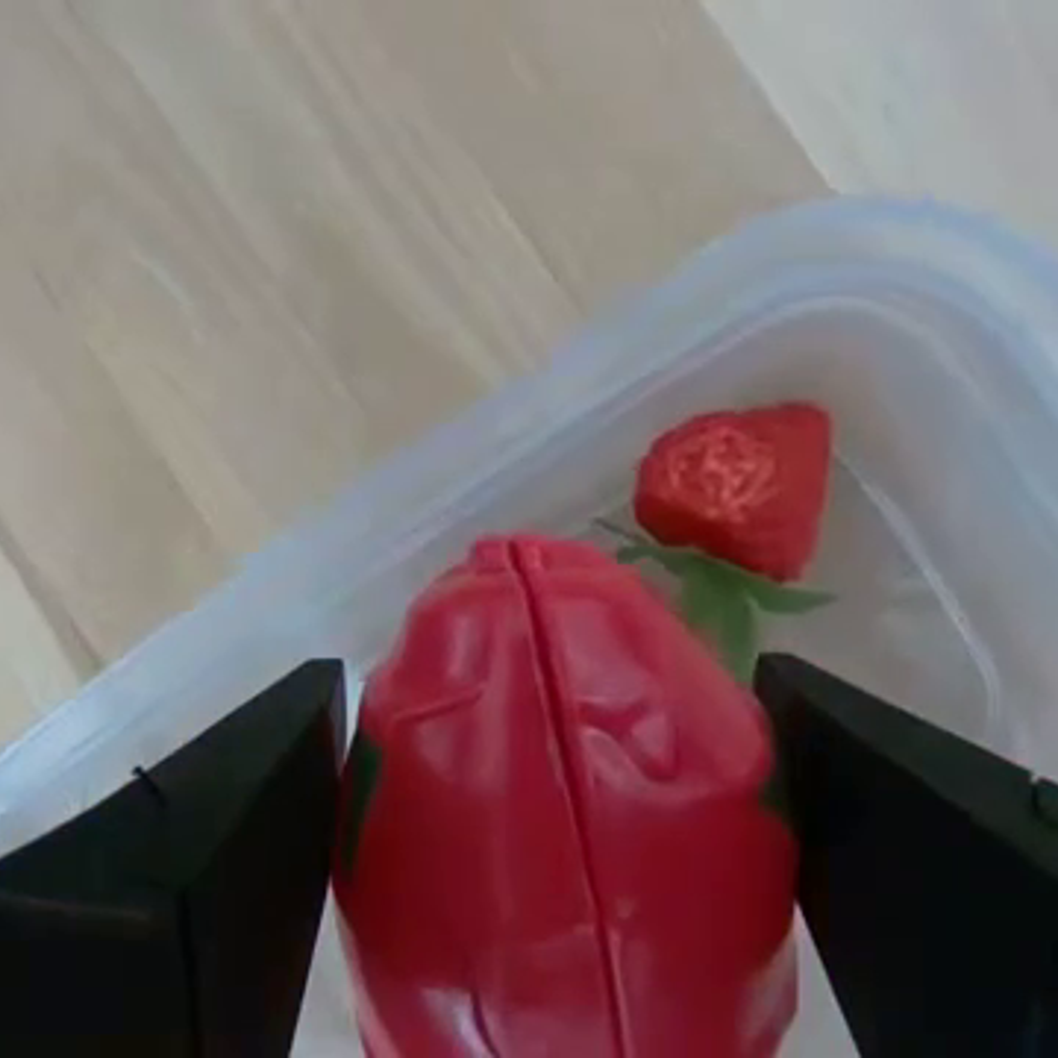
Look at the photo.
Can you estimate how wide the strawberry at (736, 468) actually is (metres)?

0.030m

